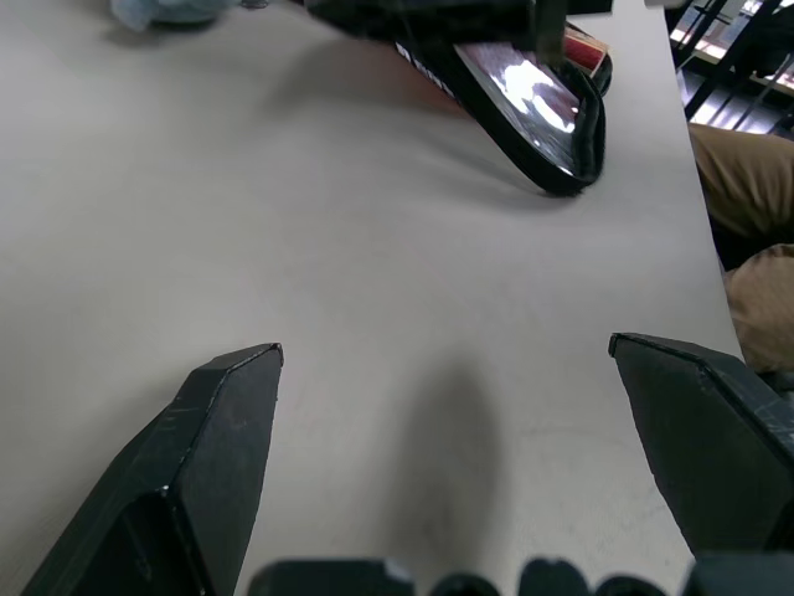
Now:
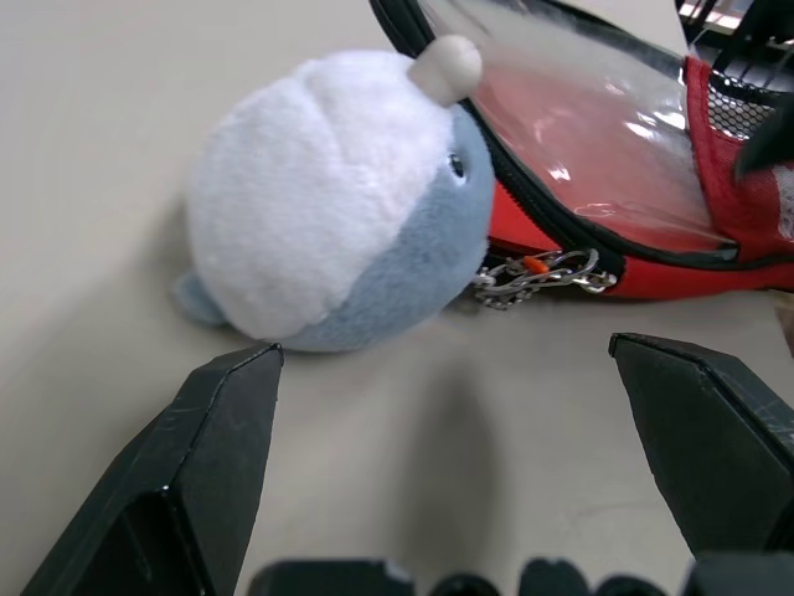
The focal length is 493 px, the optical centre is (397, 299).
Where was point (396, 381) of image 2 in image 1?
[398, 366]
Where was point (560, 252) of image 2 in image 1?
moved
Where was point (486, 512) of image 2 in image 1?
[484, 501]
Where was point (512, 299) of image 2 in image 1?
moved
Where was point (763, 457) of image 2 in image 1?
on the gripper
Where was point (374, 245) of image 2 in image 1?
moved
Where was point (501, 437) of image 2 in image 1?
[501, 429]
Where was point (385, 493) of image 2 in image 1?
[384, 477]
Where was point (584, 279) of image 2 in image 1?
moved
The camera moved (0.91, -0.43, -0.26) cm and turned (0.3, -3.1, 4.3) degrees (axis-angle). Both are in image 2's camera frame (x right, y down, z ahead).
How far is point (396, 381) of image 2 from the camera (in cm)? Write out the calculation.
In image 1: (398, 366)
Lens distortion: small
Without the rotation = (398, 366) rotated by (-0.3, 3.1, -4.3) degrees = (430, 367)
Parallax in x = 430 - 396 = 34 px
Pixels from centre = 430 - 397 = 33 px
Depth = (focal length × move right - pixels from centre × move ahead) / parallax = (493 × 0.91 - 33 × (-0.26)) / 34 = (448.63 - (-8.58)) / 34 = 457.21 / 34 = 13.4 cm
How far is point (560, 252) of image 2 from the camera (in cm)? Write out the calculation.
In image 1: it moved, so can't triangulate
Estimated depth ≈ 14.0 cm
